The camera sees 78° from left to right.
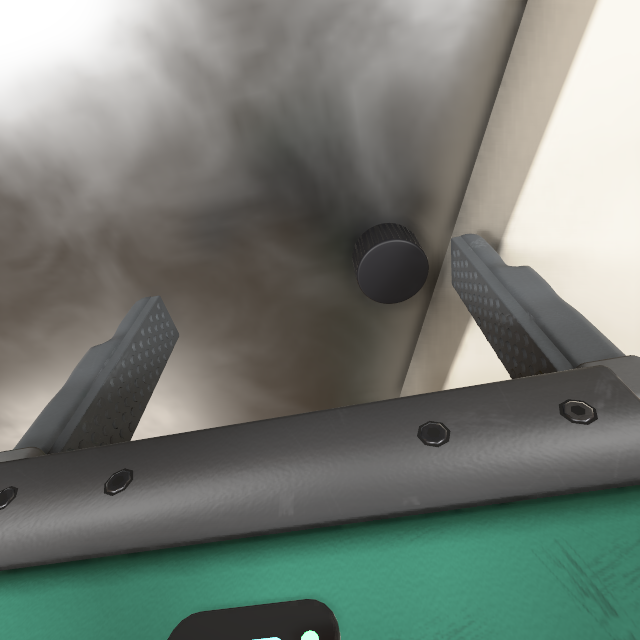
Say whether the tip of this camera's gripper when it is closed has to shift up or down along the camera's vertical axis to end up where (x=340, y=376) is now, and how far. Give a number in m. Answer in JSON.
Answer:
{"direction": "down", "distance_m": 0.045}

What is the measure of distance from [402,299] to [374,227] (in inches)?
1.37

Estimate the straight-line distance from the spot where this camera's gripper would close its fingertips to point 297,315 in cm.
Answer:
5.4

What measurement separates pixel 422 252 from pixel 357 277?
29 millimetres

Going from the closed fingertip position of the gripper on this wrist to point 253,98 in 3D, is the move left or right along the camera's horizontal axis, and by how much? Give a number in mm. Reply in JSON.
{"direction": "left", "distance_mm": 20}

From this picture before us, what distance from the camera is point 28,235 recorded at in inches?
6.98

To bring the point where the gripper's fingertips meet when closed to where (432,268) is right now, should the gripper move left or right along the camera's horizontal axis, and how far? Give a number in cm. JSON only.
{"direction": "right", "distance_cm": 6.1}

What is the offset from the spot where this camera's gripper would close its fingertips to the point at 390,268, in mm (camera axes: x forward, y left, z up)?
(17, -36, 10)

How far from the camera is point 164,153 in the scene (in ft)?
0.524

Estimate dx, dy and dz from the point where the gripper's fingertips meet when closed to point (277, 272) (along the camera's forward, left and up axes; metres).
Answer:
(0.039, 0.015, 0.011)

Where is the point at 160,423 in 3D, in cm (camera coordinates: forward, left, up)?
(24.8, 10.1, -6.6)

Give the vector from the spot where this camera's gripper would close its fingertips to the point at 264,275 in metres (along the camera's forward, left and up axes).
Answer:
(0.040, 0.022, 0.010)

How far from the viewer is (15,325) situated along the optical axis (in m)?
0.204

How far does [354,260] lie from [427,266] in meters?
0.032

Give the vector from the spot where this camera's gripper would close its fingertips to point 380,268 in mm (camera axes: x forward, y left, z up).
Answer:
(17, -32, 10)

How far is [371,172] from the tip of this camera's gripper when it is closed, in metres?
0.059

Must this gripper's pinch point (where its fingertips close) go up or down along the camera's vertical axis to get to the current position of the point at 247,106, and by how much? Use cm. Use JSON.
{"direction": "up", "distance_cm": 7.0}

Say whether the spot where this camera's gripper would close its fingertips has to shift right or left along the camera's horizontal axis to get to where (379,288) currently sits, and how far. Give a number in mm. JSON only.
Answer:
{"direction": "right", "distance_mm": 32}

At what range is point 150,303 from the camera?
0.481 ft

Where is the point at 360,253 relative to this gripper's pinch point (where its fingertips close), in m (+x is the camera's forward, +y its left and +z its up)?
(0.020, -0.023, 0.017)
